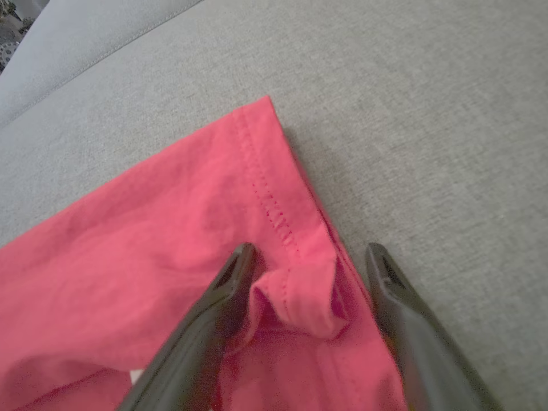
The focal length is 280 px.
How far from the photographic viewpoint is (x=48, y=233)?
5.38 inches

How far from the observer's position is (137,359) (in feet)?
0.304

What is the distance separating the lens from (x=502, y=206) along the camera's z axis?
0.086 m

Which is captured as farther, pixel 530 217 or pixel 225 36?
pixel 225 36

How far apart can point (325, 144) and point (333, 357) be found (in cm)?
8.5

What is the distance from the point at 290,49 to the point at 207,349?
0.164 metres

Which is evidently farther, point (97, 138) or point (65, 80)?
point (65, 80)

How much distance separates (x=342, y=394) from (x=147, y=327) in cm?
6.5

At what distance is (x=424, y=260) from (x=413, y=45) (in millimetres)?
110

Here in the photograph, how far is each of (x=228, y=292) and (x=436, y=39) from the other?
0.488 ft

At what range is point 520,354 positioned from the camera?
0.221 ft

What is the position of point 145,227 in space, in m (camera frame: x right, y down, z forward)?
(-0.053, 0.009, 0.123)

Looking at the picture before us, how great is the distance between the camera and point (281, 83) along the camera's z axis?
15.7cm

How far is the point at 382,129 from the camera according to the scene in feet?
0.387

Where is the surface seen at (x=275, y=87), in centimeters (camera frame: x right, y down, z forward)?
(0.1, -6.3, 15.7)

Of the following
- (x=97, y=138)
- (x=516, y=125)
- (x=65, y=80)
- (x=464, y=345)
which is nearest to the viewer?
(x=464, y=345)

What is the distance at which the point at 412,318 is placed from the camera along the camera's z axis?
0.068 meters

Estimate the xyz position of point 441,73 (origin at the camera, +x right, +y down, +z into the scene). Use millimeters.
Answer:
(74, -59, 121)

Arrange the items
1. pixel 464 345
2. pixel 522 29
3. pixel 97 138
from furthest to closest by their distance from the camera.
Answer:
pixel 97 138, pixel 522 29, pixel 464 345

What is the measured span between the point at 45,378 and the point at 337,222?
0.120 meters

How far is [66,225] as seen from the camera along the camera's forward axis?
0.135 m

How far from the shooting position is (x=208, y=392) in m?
0.068

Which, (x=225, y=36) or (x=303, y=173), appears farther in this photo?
(x=225, y=36)
